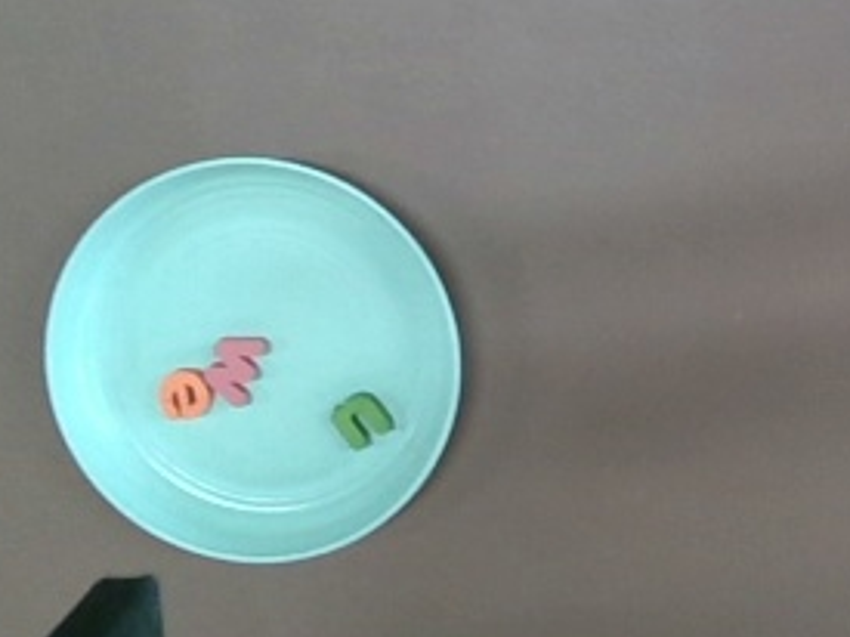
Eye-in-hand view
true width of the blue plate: 20 centimeters
